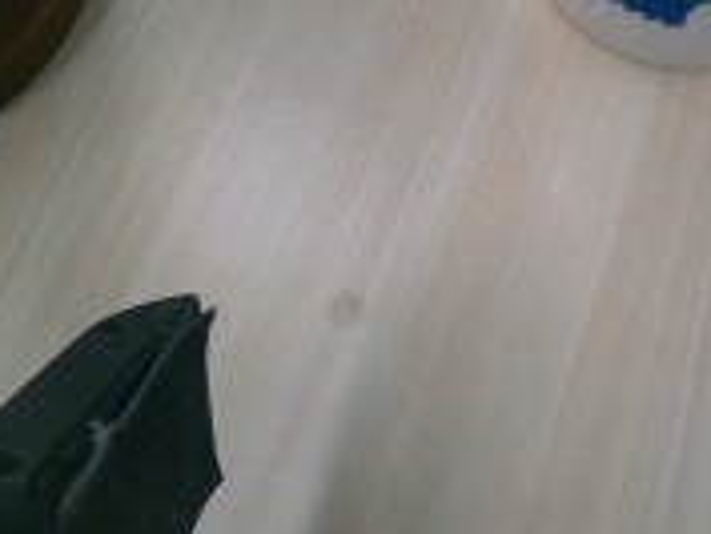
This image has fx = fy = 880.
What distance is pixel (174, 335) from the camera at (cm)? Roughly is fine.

Looks like 9 cm.

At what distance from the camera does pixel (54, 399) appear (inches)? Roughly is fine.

Its depth is about 3 in.

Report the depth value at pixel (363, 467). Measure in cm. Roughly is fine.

Roughly 15 cm.

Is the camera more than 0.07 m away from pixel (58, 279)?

yep

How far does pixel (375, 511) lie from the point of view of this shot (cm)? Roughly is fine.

Depth: 15 cm.

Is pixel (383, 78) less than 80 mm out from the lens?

nope

